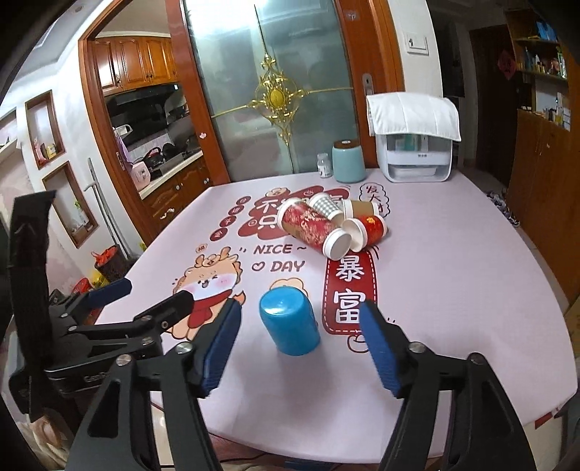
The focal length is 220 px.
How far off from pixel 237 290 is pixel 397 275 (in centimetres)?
31.9

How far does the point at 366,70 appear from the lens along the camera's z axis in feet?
1.928

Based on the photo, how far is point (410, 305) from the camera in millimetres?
338

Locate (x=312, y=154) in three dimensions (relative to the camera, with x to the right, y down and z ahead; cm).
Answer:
(5.5, -39.9, 88.3)

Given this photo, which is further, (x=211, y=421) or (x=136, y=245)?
(x=136, y=245)

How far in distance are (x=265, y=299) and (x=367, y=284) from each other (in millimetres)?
203

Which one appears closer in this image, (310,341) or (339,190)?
(310,341)

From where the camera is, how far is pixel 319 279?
1.404ft

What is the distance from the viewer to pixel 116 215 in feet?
4.116

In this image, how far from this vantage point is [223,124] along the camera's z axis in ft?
2.731

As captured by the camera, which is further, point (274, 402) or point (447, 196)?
point (447, 196)

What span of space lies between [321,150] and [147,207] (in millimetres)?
1321

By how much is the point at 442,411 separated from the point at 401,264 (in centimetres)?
29.2

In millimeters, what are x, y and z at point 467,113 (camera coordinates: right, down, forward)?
(2332, -1868, 1982)

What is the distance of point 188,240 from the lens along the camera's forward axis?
646 millimetres

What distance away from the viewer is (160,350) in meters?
0.093

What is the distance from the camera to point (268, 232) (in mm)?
588

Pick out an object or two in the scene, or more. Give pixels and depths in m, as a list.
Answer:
- table (452,275): 0.361 m
